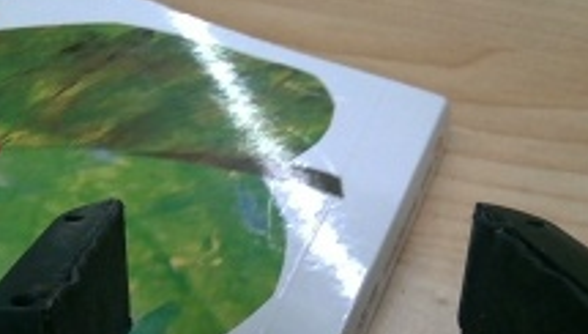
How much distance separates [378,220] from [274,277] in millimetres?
28

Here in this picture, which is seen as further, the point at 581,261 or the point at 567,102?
the point at 567,102

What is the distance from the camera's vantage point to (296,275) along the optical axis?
134 millimetres

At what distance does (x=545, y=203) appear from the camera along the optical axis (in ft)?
0.502

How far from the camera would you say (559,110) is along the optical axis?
0.568ft

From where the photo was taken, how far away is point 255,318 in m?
0.128

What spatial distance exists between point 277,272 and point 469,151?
6.7 centimetres

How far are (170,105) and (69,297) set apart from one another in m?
0.100

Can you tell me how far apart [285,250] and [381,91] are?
52 mm

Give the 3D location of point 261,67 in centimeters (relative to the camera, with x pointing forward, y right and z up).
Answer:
(17.0, -1.0, 2.8)

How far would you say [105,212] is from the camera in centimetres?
8.8

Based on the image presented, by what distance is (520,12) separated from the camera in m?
0.204

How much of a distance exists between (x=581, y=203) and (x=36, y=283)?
13.1 cm

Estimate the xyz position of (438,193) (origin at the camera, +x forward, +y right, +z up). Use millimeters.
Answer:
(160, 38, -7)

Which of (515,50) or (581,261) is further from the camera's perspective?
(515,50)

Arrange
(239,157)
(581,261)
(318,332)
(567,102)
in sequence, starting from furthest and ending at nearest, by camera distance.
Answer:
(567,102) > (239,157) > (318,332) > (581,261)

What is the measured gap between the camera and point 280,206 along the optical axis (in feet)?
0.473

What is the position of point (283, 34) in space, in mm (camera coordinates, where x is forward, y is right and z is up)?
(217, -4, 47)

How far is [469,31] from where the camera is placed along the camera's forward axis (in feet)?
0.661

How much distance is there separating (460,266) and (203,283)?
62mm

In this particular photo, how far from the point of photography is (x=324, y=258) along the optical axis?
0.136 metres

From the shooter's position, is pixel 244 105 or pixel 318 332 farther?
pixel 244 105

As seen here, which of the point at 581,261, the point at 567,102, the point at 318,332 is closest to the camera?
the point at 581,261
